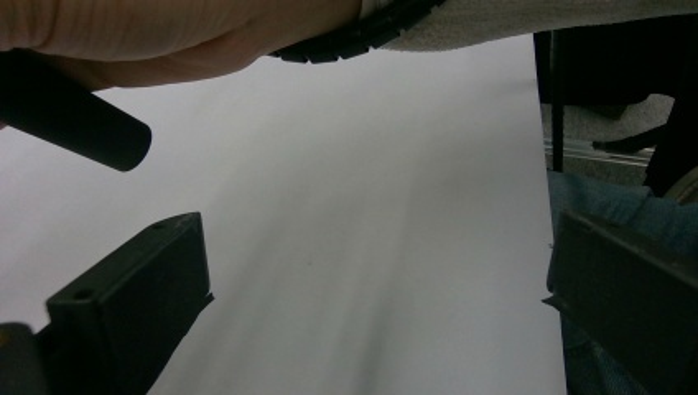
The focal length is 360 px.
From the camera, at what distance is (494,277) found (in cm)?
21.6

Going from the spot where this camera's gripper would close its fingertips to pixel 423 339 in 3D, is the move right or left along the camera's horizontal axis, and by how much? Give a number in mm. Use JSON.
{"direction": "right", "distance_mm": 31}

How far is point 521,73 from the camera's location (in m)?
0.363

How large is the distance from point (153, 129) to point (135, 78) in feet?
0.749

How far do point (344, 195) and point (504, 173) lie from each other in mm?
123

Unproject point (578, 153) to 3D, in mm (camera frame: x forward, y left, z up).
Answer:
(711, -459, 88)

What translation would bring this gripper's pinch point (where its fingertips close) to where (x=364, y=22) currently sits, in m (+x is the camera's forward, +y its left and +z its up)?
(0.030, 0.003, 0.078)

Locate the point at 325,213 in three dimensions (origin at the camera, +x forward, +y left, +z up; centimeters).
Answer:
(25.5, 1.7, -1.1)

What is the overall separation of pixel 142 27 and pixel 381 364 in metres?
0.175

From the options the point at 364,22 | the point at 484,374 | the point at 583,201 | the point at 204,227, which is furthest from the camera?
the point at 583,201

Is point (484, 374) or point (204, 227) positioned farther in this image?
point (204, 227)

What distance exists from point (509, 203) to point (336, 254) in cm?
12.8

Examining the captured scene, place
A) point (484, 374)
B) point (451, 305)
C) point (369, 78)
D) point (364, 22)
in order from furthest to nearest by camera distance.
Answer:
point (369, 78), point (451, 305), point (484, 374), point (364, 22)

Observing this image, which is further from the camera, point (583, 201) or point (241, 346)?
point (583, 201)

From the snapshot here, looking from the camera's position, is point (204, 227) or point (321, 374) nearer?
point (321, 374)

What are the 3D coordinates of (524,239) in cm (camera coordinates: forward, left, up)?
(23.2, -11.4, -2.7)

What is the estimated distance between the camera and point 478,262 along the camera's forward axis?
223 mm

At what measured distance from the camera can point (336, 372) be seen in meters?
0.182

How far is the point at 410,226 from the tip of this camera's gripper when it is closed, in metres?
0.136

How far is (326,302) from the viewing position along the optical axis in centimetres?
20.9

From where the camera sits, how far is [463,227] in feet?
0.791

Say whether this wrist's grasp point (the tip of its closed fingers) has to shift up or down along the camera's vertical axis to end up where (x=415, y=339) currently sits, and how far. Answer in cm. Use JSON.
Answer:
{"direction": "down", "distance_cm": 6.9}

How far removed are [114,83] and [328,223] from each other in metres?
0.150

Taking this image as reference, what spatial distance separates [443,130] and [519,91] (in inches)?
3.82

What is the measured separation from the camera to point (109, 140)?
0.143m

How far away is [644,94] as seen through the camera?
65.7 centimetres

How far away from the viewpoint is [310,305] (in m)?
0.208
